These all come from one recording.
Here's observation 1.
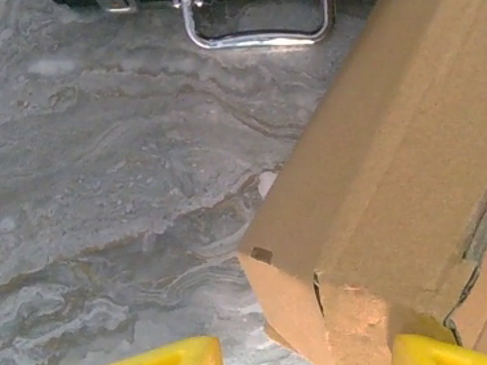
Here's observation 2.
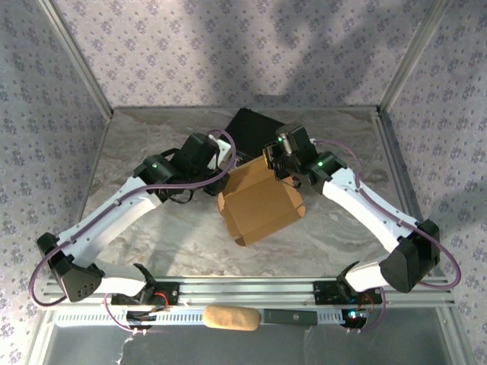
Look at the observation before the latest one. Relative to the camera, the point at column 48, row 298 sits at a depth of 35cm.
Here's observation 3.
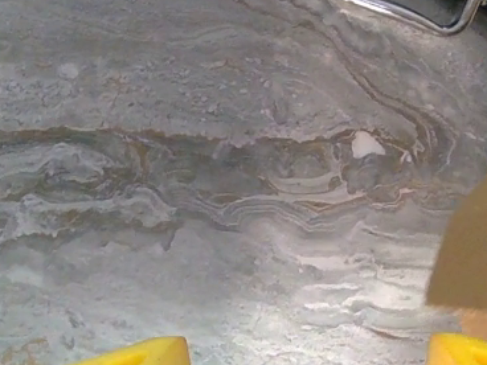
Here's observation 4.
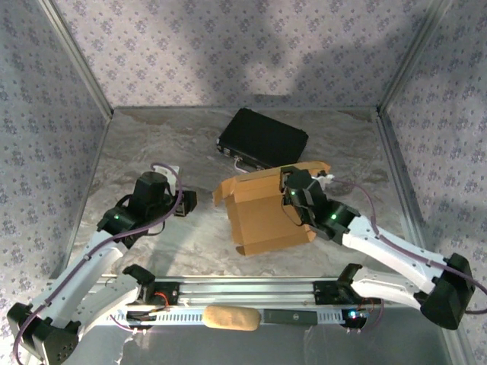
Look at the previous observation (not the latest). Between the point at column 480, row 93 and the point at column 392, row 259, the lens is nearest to the point at column 392, row 259.
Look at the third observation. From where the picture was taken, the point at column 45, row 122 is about 29cm away.
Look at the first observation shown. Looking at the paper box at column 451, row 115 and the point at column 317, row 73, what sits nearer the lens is the paper box at column 451, row 115.
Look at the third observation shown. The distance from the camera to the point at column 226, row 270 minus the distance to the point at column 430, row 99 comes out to -6cm.
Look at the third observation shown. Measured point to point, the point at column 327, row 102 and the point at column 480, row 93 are 11cm apart.
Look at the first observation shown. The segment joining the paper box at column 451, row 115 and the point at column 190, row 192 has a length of 27cm.
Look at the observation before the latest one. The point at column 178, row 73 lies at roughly 31cm from the camera.
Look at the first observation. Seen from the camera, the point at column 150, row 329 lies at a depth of 34cm.
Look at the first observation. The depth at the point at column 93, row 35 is 38cm.
